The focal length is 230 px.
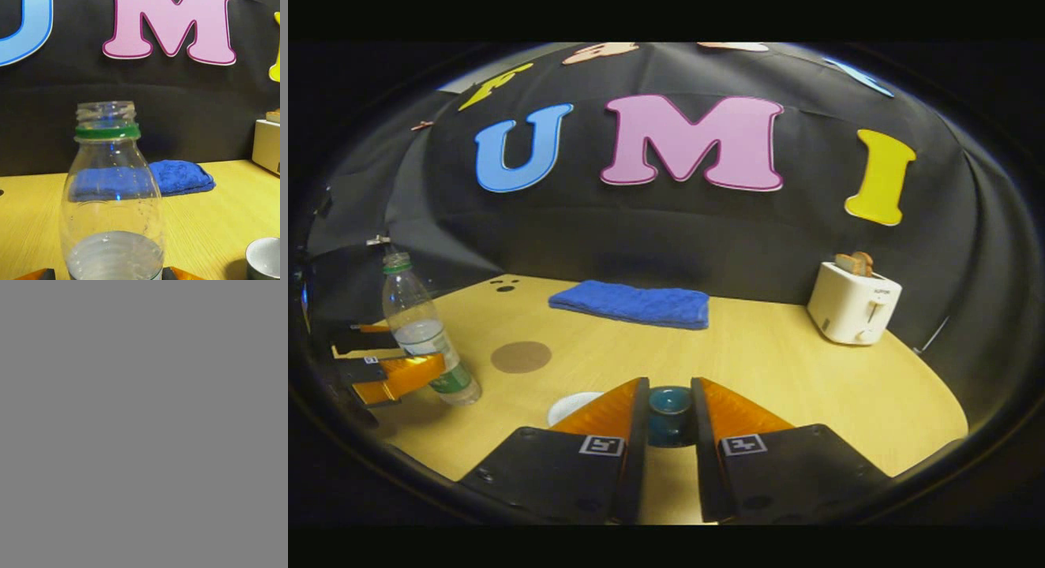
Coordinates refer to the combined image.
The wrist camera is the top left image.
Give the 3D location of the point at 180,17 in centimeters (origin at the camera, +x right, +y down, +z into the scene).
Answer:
(10.5, -33.5, 45.6)

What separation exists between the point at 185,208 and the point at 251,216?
12.3 cm

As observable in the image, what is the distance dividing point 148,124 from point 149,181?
43.3 centimetres

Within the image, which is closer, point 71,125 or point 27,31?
point 27,31

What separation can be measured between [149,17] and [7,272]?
0.591 m

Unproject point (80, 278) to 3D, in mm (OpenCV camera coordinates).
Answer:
(-31, 87, 97)

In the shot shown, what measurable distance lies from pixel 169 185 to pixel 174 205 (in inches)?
2.14

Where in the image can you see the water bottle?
(112, 242)

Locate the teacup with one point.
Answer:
(275, 261)

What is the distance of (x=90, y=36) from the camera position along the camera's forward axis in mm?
434

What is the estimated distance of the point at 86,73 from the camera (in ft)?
1.519

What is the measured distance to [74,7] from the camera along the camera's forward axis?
0.399 m

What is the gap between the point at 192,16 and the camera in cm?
46.1

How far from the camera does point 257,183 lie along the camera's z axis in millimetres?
478

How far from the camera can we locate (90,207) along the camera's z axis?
10.0cm

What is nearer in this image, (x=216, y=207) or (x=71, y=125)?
(x=216, y=207)

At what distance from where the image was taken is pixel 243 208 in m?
0.362

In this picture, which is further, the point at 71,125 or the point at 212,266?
the point at 71,125

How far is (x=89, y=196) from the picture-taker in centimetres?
10.1
